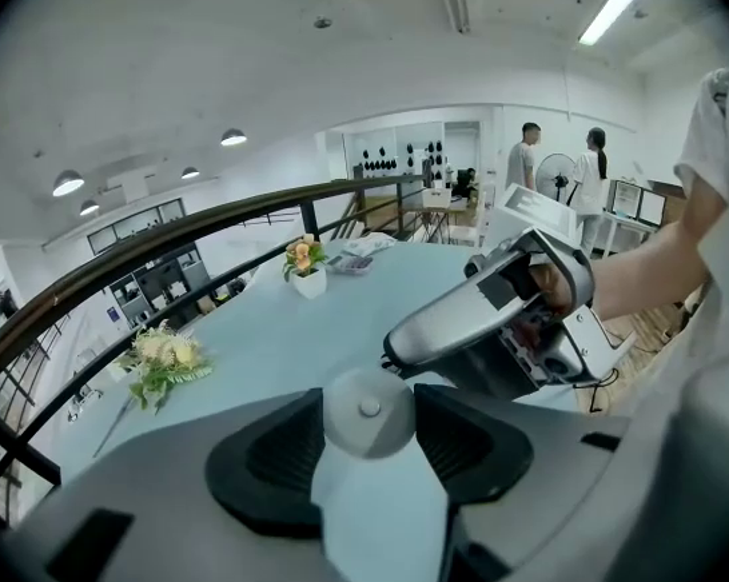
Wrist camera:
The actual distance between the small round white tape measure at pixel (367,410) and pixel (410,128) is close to 5.45 meters.
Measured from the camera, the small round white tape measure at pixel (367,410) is 0.09 meters away.
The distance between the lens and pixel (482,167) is 3.23 meters.
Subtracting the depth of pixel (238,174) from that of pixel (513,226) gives -4.43 meters.
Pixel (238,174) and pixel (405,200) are 5.14 meters apart.
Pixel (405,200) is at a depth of 2.05 meters.
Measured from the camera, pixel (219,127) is 3.24 meters away.
